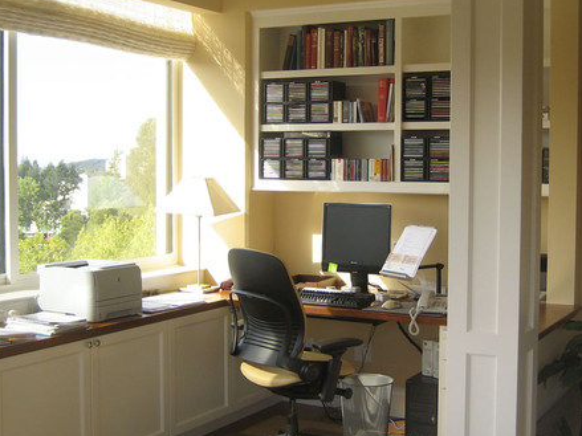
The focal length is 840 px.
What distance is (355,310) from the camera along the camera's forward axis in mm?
4187

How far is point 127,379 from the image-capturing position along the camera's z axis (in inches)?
155

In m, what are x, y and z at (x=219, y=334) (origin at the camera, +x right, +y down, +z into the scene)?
(-0.38, 0.63, 4.54)

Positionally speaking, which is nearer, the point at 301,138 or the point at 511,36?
the point at 511,36

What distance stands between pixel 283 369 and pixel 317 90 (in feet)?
5.49

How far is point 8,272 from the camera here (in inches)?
158

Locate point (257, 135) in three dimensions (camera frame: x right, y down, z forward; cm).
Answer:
(-19, -48, 490)

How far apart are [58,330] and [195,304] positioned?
0.92 meters

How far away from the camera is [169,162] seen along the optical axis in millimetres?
5050

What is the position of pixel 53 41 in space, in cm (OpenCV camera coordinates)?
(-118, -88, 428)

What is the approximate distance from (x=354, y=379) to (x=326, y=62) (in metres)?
1.77

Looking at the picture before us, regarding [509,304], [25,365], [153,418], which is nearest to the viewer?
[509,304]

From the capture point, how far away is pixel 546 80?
4.30 m

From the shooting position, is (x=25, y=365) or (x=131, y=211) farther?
(x=131, y=211)

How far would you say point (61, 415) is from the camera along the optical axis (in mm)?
3580

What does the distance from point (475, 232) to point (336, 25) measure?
2.31 m

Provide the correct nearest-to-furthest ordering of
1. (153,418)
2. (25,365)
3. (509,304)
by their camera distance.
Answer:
(509,304) → (25,365) → (153,418)

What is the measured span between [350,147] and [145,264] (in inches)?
53.7

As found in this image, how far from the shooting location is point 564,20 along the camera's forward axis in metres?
3.90

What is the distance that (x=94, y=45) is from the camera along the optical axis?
451cm

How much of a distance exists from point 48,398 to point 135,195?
1.59 metres

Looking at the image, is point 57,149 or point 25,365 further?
point 57,149

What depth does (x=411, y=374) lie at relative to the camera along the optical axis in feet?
15.8
